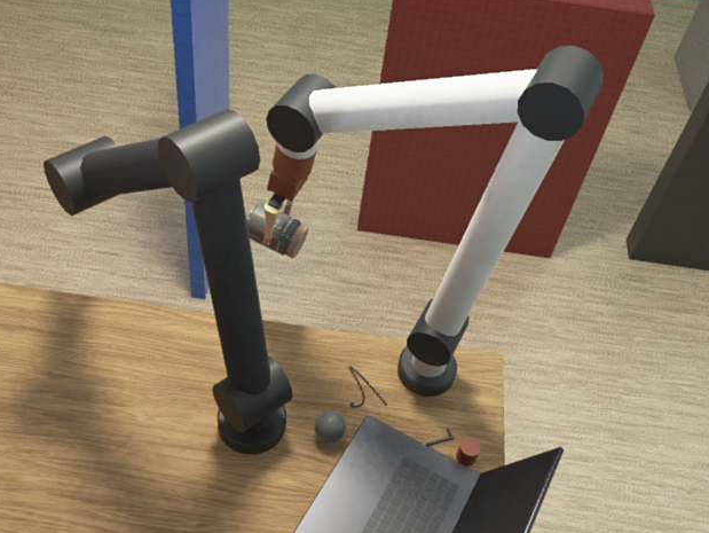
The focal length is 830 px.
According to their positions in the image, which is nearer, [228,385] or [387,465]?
[228,385]

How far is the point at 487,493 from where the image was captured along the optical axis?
140.8cm

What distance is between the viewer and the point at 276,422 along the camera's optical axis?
1486mm

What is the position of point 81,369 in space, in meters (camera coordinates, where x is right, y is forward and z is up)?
(-0.513, 1.554, -0.194)

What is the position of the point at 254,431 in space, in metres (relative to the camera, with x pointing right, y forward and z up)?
(-0.177, 1.465, -0.292)

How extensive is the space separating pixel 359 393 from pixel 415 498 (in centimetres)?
23.5

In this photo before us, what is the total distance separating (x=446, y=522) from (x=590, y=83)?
77.8cm

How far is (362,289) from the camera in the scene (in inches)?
117.34

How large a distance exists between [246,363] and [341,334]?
0.366 m

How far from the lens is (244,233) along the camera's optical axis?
1.198m

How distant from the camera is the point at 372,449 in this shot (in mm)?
1496

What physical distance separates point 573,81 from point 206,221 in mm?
523

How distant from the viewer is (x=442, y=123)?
1168 millimetres

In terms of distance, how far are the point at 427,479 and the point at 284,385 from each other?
12.17 inches

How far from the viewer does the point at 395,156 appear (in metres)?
2.866

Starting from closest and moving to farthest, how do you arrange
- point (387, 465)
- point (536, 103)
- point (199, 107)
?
point (536, 103) → point (387, 465) → point (199, 107)

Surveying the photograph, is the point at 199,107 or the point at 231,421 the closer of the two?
the point at 231,421

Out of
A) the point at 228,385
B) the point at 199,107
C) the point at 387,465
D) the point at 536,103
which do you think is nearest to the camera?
the point at 536,103

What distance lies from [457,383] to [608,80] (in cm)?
135.8

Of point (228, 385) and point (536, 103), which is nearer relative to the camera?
point (536, 103)

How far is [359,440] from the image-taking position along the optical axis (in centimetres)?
150.5

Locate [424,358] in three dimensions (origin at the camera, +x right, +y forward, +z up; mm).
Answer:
(128, 1522, -168)

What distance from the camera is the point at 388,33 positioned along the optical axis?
8.221 feet
